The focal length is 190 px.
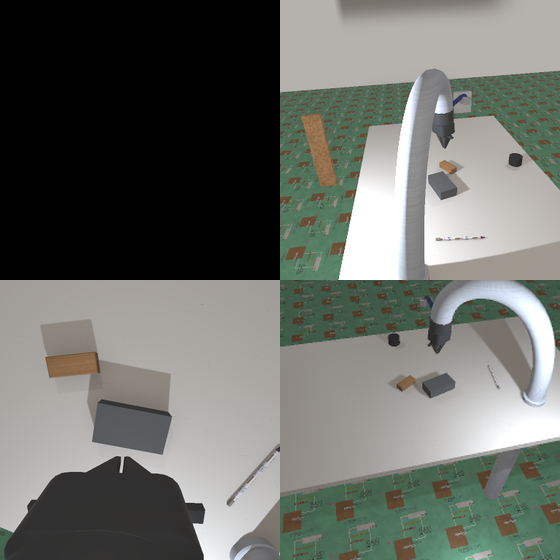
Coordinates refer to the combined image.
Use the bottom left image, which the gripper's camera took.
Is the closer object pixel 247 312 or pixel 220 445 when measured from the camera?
pixel 247 312

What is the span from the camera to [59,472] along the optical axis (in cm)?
34.7

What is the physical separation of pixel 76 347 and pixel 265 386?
0.307m

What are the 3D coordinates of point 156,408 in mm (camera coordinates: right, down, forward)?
(27, -19, 321)

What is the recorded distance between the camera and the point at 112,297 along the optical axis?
0.906 feet

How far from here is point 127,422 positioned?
289 mm

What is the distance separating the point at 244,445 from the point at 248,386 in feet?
0.339

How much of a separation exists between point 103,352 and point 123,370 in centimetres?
4.2

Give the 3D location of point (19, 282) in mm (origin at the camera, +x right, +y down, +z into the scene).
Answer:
(-175, -200, 267)

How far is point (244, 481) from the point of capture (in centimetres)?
36.1

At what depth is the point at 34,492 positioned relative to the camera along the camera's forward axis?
0.356m

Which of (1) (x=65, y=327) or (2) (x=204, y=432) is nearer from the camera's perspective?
(1) (x=65, y=327)

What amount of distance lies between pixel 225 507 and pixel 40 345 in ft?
1.431

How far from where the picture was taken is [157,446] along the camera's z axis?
300 mm

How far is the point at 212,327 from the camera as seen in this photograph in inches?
11.45

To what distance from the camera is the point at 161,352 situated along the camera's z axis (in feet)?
0.976
